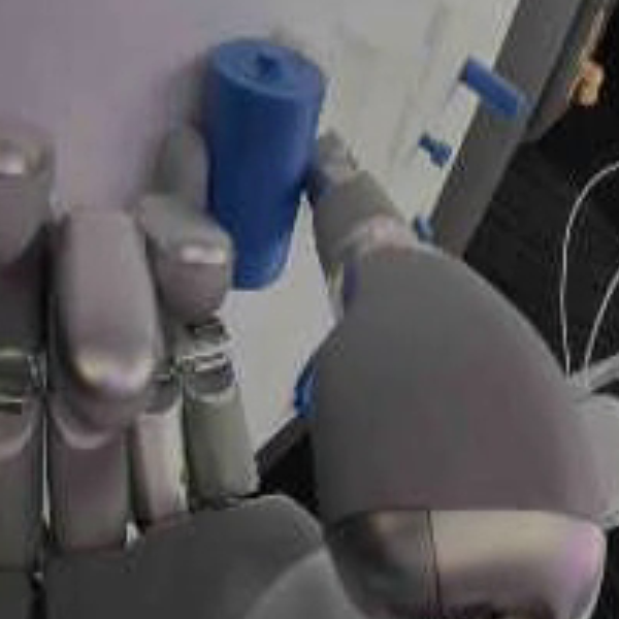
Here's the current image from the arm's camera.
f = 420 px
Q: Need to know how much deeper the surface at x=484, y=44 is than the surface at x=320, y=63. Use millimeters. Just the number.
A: 117
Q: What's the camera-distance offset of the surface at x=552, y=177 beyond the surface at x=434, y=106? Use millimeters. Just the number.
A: 2194
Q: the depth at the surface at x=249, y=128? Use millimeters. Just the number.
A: 105
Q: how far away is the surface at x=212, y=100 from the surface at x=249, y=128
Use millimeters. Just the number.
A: 12
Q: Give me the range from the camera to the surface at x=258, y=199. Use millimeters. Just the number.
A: 121
